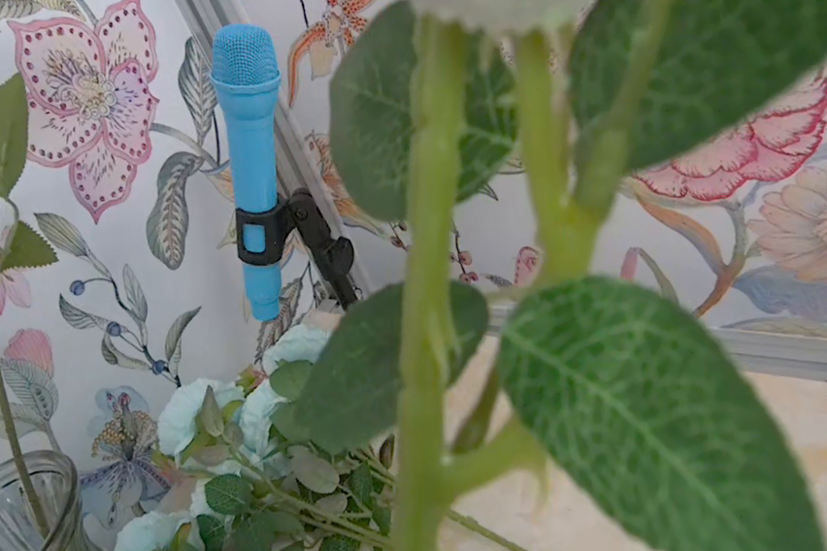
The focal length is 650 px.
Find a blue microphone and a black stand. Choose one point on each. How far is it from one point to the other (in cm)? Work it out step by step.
Blue microphone: pixel (244, 68), depth ≈ 44.6 cm
Black stand: pixel (296, 213), depth ≈ 51.7 cm
Gap across the image ≈ 9.1 cm
Depth gap = 51.7 − 44.6 = 7.1 cm
Straight-line distance = √(gap across the image² + depth gap²) = √(9.1² + 7.1²) = 11.5 cm
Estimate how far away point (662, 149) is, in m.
0.072
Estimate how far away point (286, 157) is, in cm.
69.5
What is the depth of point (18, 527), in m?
0.337
